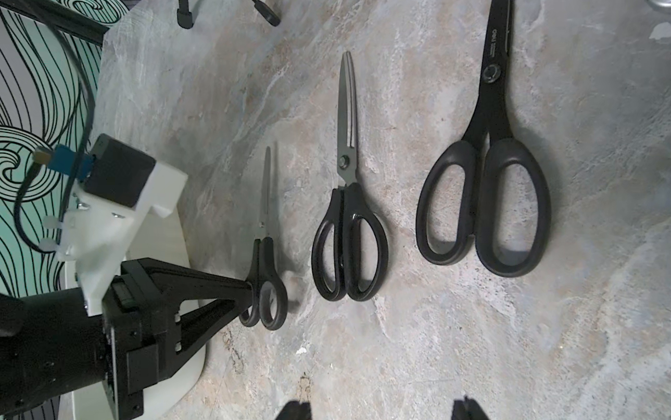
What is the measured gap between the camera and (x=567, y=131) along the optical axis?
0.158m

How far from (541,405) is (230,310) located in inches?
8.52

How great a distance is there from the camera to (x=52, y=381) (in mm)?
223

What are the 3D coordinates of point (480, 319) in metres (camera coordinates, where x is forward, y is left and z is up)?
(0.177, -0.077, -0.054)

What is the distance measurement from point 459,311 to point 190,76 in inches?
15.83

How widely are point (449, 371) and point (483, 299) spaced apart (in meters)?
0.042

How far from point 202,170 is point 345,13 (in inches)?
8.66

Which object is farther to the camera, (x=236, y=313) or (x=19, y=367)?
(x=236, y=313)

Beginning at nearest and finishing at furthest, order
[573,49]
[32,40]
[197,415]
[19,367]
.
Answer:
[573,49]
[19,367]
[197,415]
[32,40]

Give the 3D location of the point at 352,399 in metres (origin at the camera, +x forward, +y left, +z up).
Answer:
(0.228, -0.013, -0.116)

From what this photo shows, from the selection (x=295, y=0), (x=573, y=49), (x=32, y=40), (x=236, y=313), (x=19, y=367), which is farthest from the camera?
(x=32, y=40)

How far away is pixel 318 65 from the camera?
286 mm

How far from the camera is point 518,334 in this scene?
0.164m

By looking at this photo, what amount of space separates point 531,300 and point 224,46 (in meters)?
0.373

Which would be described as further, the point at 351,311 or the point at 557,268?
the point at 351,311

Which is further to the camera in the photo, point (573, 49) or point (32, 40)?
point (32, 40)

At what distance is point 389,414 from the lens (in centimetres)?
20.8

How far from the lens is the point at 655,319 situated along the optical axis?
0.130m

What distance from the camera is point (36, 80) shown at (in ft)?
2.246

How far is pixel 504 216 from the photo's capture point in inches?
6.84

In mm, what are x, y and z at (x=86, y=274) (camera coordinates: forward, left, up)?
(228, 148, -37)

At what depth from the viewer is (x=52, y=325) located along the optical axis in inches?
8.85

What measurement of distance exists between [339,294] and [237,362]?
0.470 feet
